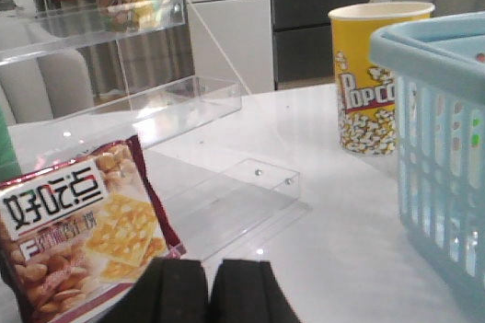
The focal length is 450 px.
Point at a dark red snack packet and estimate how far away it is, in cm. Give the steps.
Position in the image: (74, 237)
Edge pixels: (1, 273), (159, 198)
Span in the image = √((159 − 1)² + (273 − 198)²) = 175 px
Real span ≈ 13.7 cm
Distance from the camera = focal length × real span / span in the image = 450 × 13.7 / 175 = 35.2 cm
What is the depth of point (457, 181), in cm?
31.5
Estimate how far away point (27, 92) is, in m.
1.386
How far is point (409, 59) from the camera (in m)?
0.305
